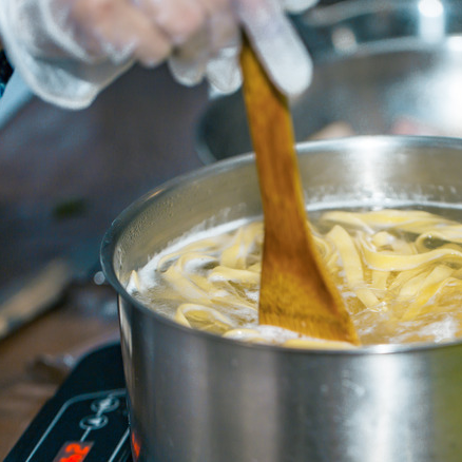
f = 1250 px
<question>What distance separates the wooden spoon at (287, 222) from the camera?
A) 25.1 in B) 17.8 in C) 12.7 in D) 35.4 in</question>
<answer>B)</answer>
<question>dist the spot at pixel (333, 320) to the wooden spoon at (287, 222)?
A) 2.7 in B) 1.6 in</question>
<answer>B)</answer>
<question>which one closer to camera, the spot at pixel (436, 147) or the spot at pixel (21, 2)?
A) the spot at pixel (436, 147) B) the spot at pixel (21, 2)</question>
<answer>B)</answer>
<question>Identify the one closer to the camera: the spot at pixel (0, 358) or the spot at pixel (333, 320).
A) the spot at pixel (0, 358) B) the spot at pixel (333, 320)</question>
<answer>B)</answer>
